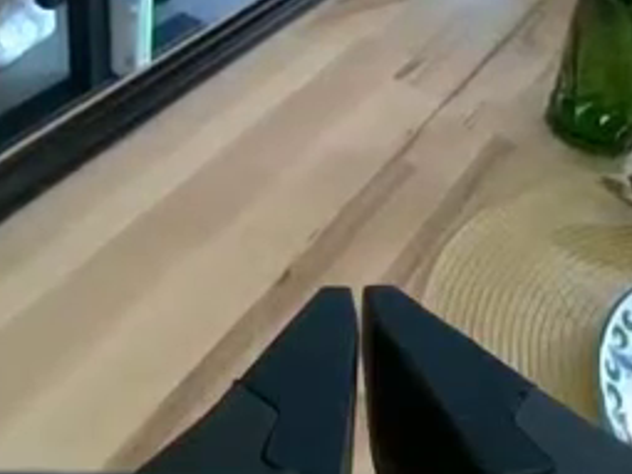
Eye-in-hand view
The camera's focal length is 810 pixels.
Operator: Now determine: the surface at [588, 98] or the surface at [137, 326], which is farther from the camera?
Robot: the surface at [588, 98]
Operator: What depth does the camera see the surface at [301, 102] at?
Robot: 53.5 cm
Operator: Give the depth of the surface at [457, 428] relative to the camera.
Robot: 6.9 cm
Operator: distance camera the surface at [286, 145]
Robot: 50.1 cm
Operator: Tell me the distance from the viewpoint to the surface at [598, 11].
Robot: 48.2 cm
